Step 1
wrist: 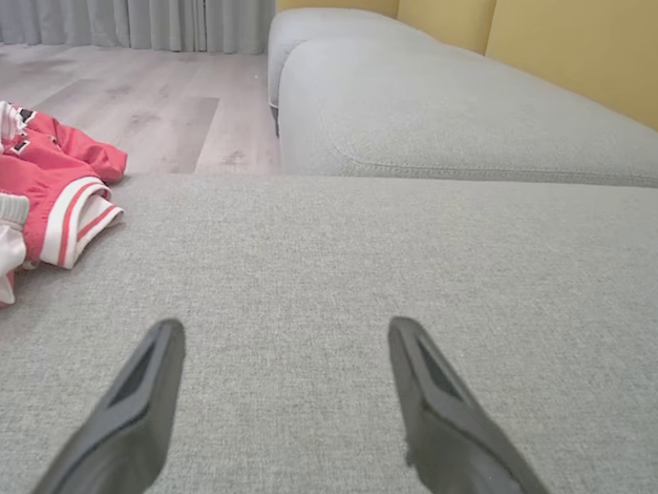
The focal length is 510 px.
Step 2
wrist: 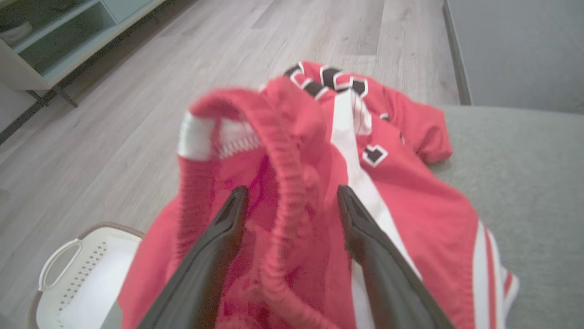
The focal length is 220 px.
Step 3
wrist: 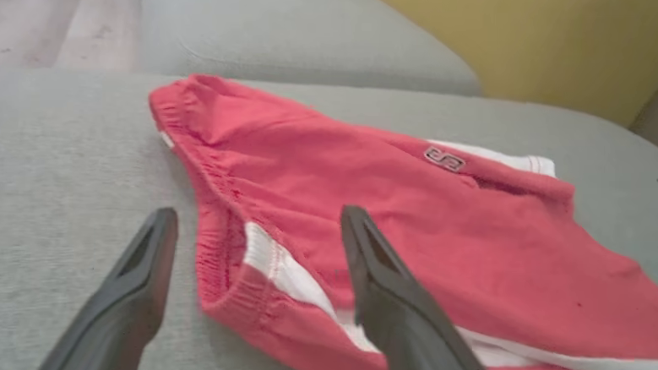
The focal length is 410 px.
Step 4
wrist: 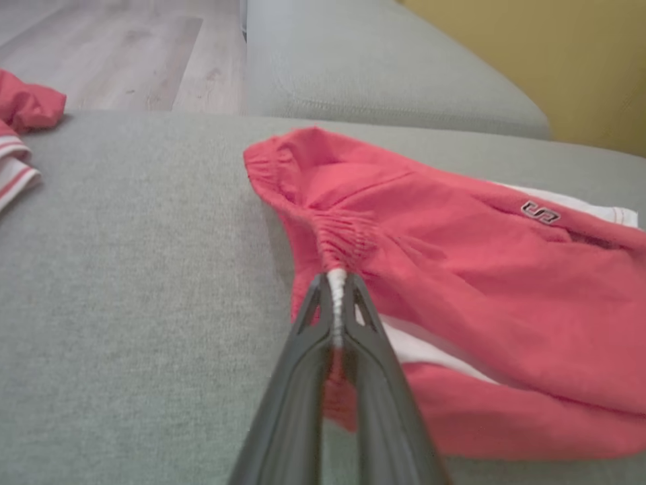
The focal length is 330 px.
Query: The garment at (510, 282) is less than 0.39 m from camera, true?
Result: yes
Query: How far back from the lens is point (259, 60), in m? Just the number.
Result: 0.68
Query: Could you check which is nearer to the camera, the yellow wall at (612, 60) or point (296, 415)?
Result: point (296, 415)
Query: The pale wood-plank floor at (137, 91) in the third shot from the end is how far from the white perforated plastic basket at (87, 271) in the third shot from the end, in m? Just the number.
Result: 0.98
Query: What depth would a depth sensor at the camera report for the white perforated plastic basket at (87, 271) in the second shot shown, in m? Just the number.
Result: 0.50
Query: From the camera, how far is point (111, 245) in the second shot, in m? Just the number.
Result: 0.53
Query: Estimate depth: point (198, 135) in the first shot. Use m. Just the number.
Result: 1.85
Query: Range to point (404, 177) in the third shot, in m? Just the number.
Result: 0.26
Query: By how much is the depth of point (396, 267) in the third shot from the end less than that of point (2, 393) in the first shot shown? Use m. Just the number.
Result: 0.13
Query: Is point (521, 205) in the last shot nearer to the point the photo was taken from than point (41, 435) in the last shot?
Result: no
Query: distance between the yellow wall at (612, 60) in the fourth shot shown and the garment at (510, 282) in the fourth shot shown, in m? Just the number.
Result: 0.67
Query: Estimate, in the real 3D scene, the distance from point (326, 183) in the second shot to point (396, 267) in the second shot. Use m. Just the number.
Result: 0.05
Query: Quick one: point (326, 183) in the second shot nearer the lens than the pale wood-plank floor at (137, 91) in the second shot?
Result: yes
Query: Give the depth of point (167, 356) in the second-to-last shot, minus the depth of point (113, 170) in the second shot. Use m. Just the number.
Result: -0.66
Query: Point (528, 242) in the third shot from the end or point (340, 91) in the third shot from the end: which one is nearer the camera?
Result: point (528, 242) in the third shot from the end
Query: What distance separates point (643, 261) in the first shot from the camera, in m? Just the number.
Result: 0.33
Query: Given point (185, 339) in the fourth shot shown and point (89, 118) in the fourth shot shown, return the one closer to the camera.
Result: point (185, 339) in the fourth shot shown
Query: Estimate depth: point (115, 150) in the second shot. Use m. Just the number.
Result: 0.90
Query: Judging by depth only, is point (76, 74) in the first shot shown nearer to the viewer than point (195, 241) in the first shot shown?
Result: no
